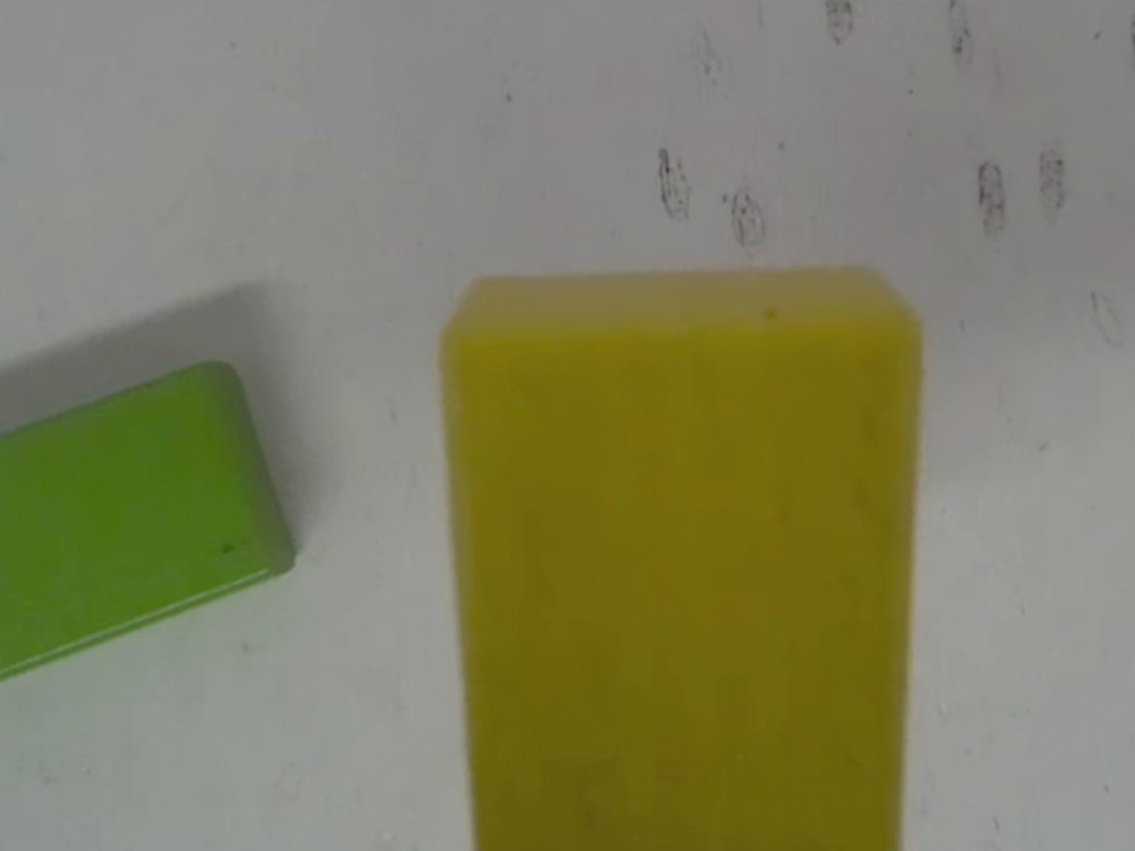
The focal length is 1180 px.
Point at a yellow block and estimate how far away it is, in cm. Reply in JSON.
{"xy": [674, 418], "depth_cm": 7.4}
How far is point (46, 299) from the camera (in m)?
0.174
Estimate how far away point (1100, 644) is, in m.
0.185
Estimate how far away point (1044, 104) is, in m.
0.192
